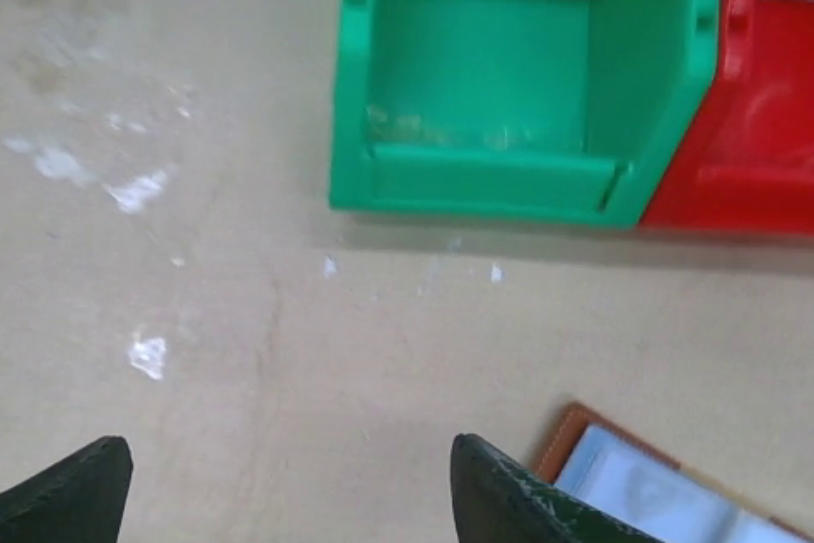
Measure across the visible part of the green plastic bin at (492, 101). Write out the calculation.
True size ≈ 11.9 cm
Edges: (338, 60), (710, 77)
Size in the image = √((710 − 338)² + (77 − 60)²) = 372 px
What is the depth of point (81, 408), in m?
0.278
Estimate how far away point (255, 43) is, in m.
0.284
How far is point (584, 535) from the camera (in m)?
0.088
